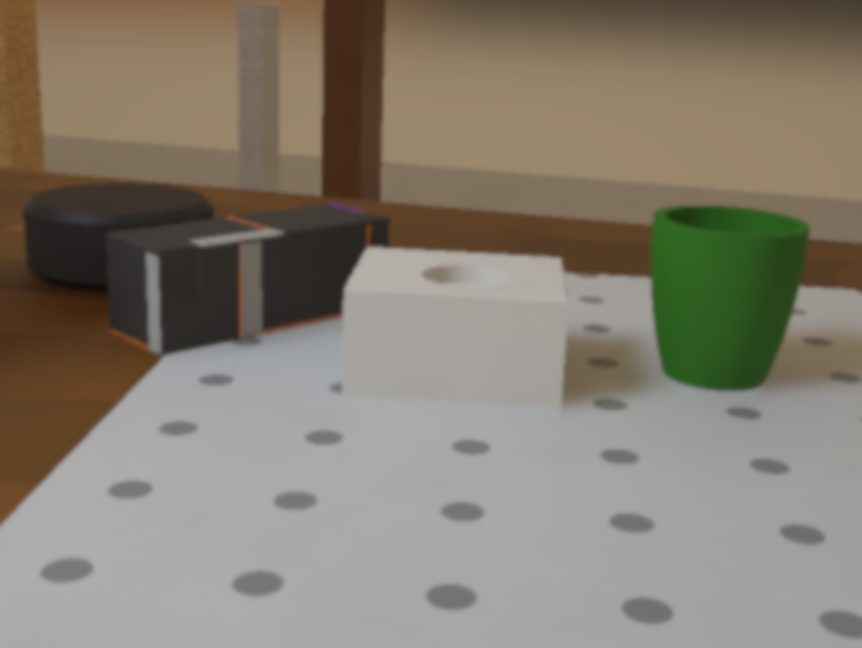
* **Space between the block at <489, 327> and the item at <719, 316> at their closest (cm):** 3.2
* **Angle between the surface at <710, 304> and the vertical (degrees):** 7
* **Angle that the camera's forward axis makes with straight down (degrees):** 73
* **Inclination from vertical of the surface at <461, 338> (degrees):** 0
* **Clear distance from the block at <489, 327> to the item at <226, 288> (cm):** 3.0
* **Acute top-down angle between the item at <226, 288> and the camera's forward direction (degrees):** 46
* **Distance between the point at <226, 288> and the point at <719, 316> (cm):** 18.5
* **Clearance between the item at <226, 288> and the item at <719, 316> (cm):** 11.9
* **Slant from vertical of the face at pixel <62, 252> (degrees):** 0
